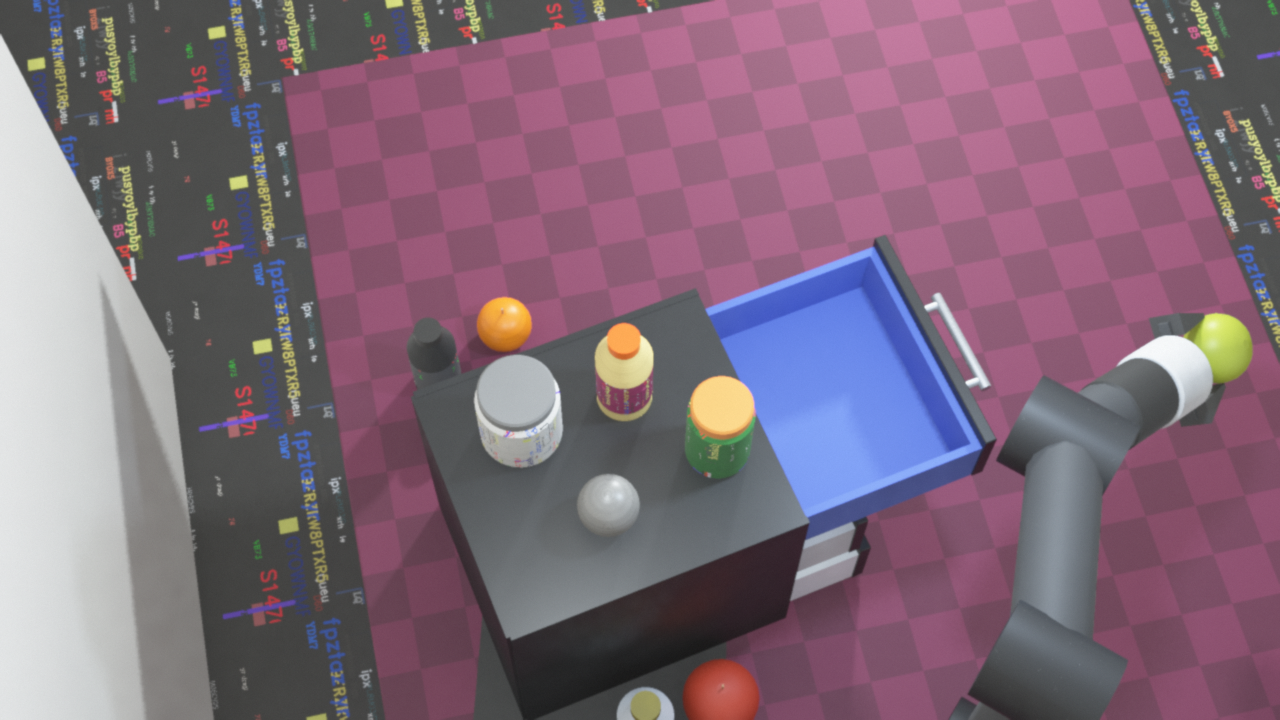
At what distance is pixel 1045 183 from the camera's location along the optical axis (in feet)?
7.131

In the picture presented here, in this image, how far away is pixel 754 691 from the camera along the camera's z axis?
184.4 cm

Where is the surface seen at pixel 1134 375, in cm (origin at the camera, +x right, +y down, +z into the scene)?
(46.9, 1.5, 172.5)

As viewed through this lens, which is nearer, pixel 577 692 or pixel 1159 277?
pixel 577 692

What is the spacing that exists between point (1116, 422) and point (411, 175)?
3.029 feet

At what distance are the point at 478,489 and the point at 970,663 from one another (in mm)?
581

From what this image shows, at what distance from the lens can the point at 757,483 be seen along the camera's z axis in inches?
66.78

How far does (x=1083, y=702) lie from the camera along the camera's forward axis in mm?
1452

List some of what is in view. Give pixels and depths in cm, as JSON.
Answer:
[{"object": "ball", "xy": [608, 505], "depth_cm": 162.7}]

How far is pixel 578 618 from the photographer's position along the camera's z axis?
65.03 inches

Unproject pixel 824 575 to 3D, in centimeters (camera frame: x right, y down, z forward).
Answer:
(19.3, 22.5, 190.5)

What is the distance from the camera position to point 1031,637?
4.826ft

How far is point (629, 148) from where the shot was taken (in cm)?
219.2

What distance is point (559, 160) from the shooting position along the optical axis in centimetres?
218.5

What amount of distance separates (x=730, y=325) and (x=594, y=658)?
35.9 centimetres

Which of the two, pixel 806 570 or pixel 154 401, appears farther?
pixel 154 401

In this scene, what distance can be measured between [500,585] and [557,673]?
0.548 ft

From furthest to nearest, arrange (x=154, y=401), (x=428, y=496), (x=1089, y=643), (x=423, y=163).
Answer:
(x=154, y=401)
(x=423, y=163)
(x=428, y=496)
(x=1089, y=643)
